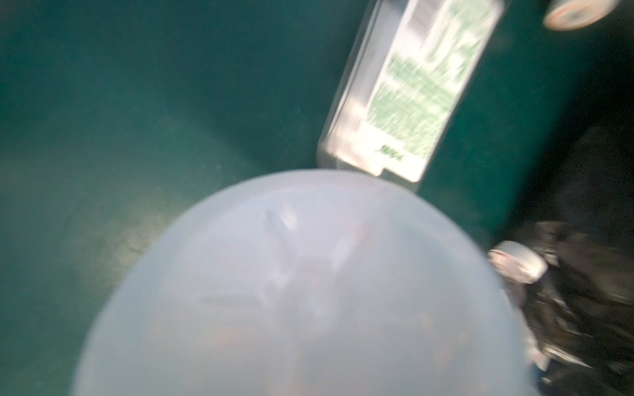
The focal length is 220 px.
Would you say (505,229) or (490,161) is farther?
(505,229)

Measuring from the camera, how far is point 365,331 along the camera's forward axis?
0.432 feet

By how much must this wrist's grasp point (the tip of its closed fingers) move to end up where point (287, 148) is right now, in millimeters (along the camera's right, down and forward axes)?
(-16, -92, 56)

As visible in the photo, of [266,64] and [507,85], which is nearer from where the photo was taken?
[266,64]

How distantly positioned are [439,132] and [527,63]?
12.7cm

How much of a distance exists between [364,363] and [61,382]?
22.2 cm

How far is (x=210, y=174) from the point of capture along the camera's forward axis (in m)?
0.142

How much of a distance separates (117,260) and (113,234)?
17mm

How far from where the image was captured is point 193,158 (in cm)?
13.6

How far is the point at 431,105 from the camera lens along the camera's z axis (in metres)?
0.123

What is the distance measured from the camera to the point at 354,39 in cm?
13.8

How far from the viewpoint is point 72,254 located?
13.6 centimetres

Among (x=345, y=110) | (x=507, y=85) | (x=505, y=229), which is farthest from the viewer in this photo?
(x=505, y=229)

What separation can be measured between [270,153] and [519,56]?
0.681 ft

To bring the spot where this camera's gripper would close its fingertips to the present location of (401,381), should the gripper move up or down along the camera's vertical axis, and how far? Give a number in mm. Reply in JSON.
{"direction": "down", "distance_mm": 40}

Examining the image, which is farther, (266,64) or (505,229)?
(505,229)

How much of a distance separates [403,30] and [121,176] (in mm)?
168

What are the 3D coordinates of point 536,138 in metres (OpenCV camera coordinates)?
(0.211, -0.067, 0.208)

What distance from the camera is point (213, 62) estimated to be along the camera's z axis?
4.84 inches

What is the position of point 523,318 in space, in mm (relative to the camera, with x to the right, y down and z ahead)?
(230, 106, 240)

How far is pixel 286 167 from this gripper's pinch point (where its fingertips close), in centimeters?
10.2

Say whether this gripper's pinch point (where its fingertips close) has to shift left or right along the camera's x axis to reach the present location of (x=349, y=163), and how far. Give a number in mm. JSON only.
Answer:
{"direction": "right", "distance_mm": 21}

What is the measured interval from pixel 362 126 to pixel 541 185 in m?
0.244

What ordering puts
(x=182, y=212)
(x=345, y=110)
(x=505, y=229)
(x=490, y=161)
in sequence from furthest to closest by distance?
(x=505, y=229) → (x=490, y=161) → (x=182, y=212) → (x=345, y=110)

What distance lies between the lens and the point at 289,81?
136 mm

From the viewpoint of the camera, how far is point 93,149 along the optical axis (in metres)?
0.122

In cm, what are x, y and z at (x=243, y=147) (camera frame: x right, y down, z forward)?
(-4.5, -4.0, 14.2)
